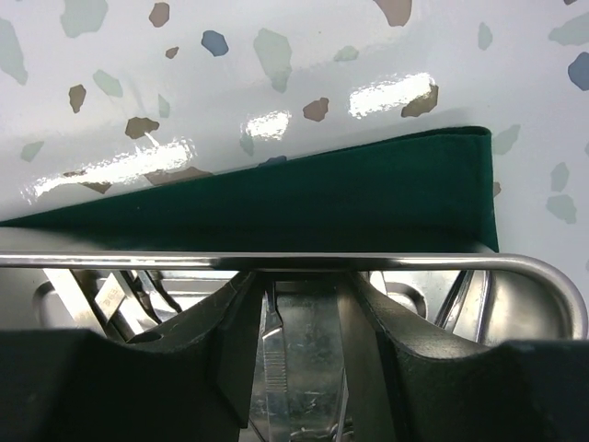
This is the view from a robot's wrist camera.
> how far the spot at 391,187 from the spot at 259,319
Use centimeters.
Between the spot at 391,187 and the spot at 259,319, the distance is 7.1 cm.
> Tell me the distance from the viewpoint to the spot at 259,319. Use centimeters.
The z-distance from the camera to the spot at 259,319 is 13.8 cm.
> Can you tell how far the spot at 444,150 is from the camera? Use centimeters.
The camera sees the spot at 444,150 at a depth of 13.1 cm.
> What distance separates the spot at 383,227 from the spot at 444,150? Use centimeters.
The actual distance between the spot at 383,227 and the spot at 444,150 is close to 3.7 cm.
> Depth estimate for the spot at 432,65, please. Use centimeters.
The spot at 432,65 lies at roughly 12.8 cm from the camera.
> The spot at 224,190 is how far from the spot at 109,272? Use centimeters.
The vector from the spot at 109,272 to the spot at 224,190 has a length of 6.2 cm.
